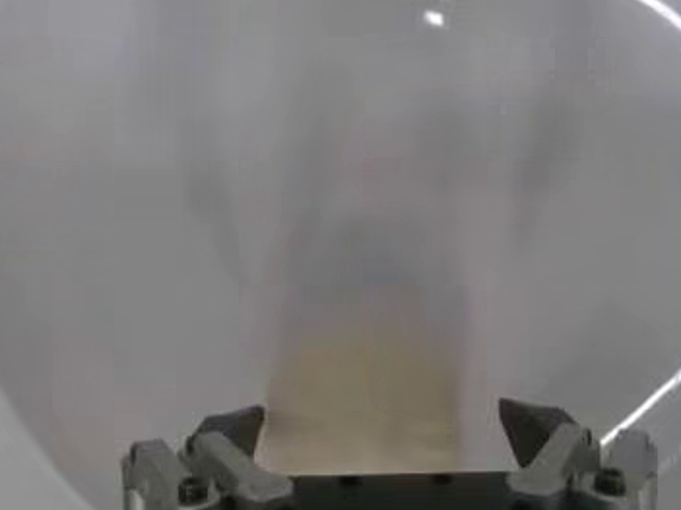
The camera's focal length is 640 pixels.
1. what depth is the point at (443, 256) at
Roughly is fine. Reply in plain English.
Estimated at 11in.
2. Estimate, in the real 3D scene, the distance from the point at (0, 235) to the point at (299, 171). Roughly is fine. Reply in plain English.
5in or so.
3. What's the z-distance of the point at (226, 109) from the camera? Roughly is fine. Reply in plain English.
11in.
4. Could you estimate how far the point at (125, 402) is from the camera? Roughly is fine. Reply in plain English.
10in, roughly.
